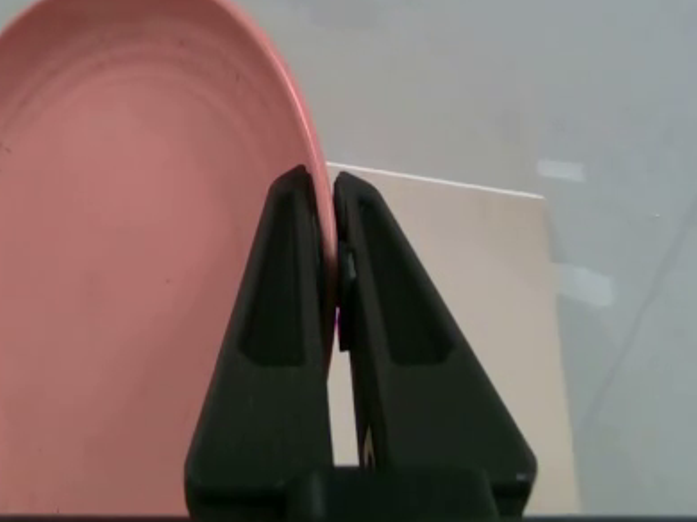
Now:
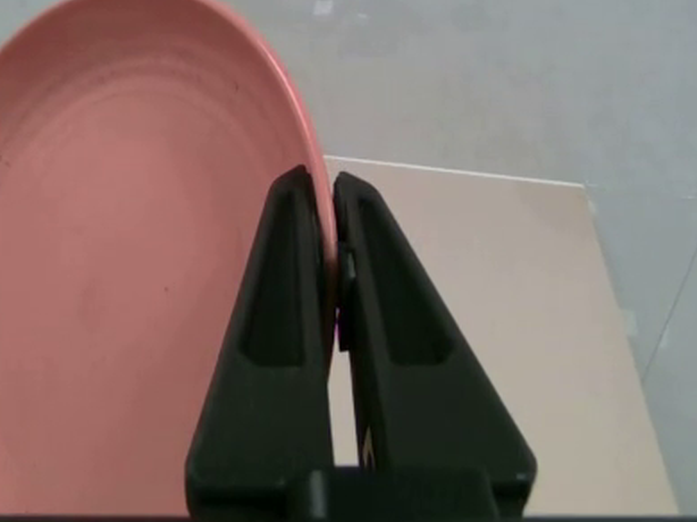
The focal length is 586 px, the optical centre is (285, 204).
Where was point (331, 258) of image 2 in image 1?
on the gripper
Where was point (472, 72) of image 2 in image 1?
[424, 66]
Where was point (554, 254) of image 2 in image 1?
[501, 283]
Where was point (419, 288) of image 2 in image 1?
on the gripper
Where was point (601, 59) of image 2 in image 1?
[569, 58]
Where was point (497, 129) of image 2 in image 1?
[452, 130]
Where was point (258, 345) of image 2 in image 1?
on the gripper
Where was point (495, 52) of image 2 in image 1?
[450, 45]
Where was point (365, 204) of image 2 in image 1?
on the gripper
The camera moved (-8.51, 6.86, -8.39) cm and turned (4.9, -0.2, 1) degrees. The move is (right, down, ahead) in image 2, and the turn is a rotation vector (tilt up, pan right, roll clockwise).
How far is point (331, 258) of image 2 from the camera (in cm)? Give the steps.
Match in image 1: it moves with the camera, so can't triangulate
Estimated depth ≈ 10.4 cm
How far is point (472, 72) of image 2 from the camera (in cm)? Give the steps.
Match in image 1: (424, 66)
Lens distortion: small
With the camera's turn undone = (424, 66) rotated by (-4.9, 0.2, -1) degrees = (422, 116)
Parallax in x = 422 - 472 = -50 px
Pixels from centre = 422 - 285 = 137 px
Depth = (focal length · move right - pixels from centre · move ahead) / parallax = (586 · (-8.51) - 137 · (-8.39)) / (-50) = (-4986.86 - (-1149.43)) / (-50) = -3837.43 / (-50) = 76.7 cm
